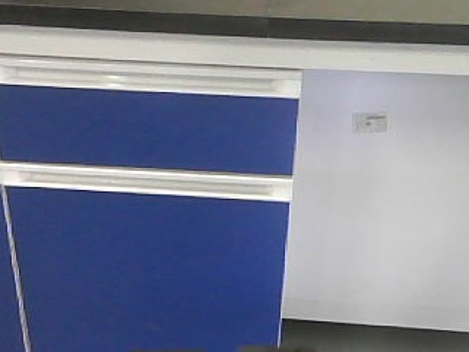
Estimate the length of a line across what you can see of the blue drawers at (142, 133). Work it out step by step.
True span ≈ 10.1 cm
Edge pixels: (141, 167), (145, 92)
Span in pixels = √((145 − 141)² + (167 − 92)²) = 75 px
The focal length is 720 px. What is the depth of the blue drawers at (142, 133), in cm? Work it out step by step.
Distance from the camera = focal length × true span ÷ span in pixels = 720 × 10.1 ÷ 75 = 97.0 cm
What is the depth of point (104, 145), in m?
0.93
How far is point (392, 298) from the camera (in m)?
1.42
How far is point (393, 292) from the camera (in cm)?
141.1
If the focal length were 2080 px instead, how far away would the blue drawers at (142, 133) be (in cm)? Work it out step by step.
Distance from the camera = focal length × true span ÷ span in pixels = 2080 × 10.1 ÷ 75 = 280.1 cm
